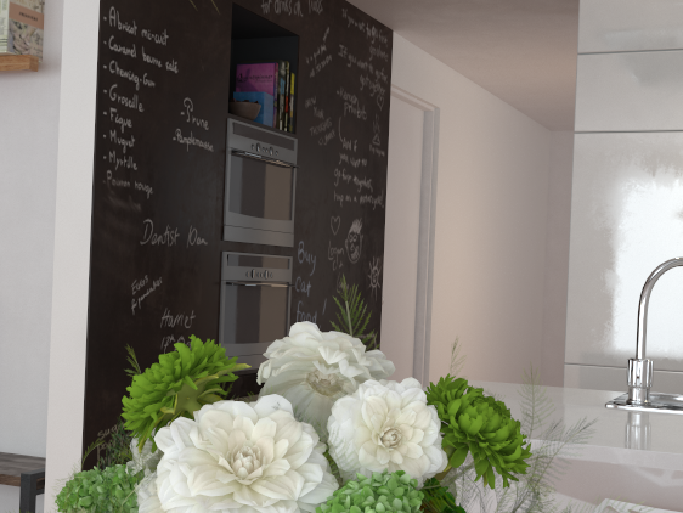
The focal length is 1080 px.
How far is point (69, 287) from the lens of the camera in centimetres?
338

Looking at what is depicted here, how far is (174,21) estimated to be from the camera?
374cm

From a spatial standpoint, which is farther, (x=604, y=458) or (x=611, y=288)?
(x=611, y=288)

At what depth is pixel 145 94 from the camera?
141 inches

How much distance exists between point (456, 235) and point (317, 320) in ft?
6.79

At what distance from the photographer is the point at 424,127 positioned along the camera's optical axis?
6.38 m

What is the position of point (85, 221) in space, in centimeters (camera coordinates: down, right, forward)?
(-11, -80, 336)

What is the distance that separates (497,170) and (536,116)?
913mm

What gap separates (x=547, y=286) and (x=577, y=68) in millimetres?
4817

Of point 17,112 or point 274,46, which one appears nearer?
point 17,112

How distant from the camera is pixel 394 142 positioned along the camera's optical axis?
5.96 metres

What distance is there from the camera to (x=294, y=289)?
15.3ft

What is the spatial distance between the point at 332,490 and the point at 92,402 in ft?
9.46

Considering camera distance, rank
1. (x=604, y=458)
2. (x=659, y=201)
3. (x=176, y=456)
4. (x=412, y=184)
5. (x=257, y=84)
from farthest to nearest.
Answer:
(x=412, y=184) > (x=257, y=84) > (x=659, y=201) > (x=604, y=458) > (x=176, y=456)

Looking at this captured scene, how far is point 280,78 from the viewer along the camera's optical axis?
4530mm

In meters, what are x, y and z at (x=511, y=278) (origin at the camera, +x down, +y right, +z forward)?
(0.17, 1.25, 7.97)

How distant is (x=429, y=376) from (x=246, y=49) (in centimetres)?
247

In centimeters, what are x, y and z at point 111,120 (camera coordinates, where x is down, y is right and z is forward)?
(-43, -73, 342)

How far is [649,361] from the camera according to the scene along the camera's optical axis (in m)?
2.80

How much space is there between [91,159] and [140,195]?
0.86 ft

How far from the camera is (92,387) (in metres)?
3.37

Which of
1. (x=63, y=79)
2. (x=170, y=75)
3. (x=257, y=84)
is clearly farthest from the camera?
(x=257, y=84)
